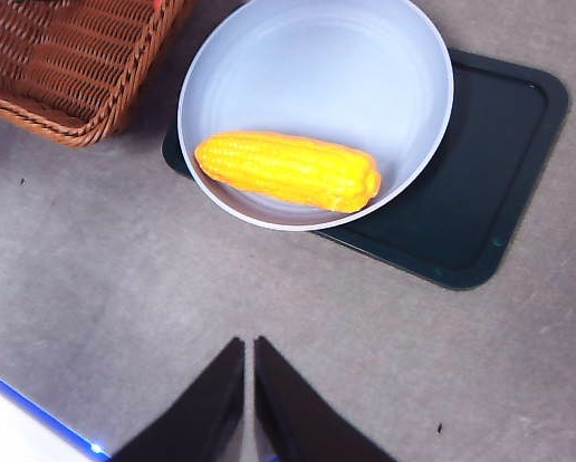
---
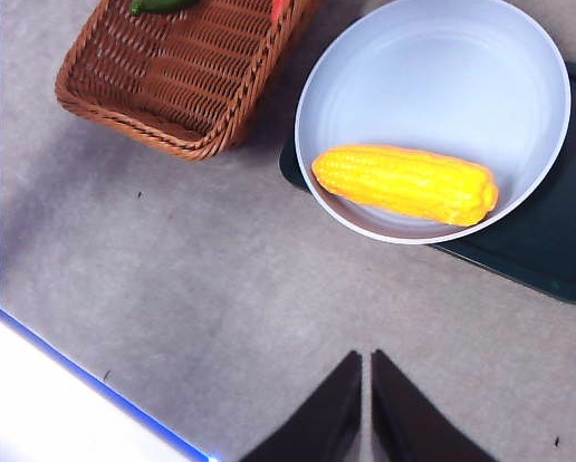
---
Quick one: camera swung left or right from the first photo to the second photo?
Left.
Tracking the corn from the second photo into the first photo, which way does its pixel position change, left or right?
Left.
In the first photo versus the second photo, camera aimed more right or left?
Right.
